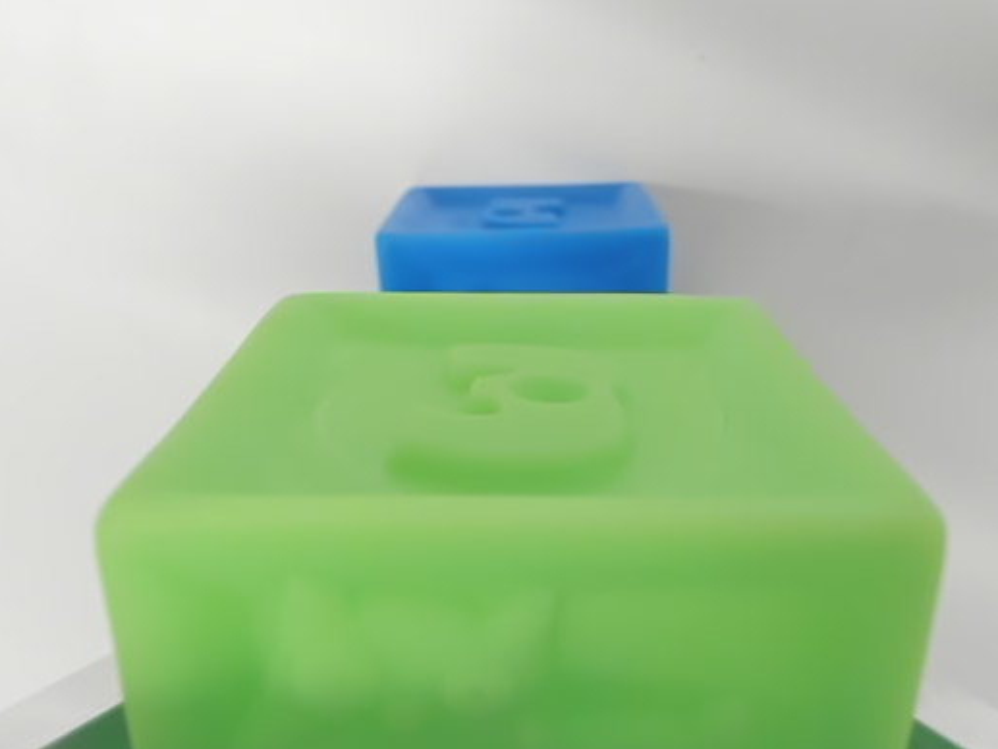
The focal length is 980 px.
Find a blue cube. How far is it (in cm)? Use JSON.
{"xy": [599, 236], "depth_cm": 18.0}
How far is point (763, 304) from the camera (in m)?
0.234
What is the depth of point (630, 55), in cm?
21.9
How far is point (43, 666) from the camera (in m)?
0.265
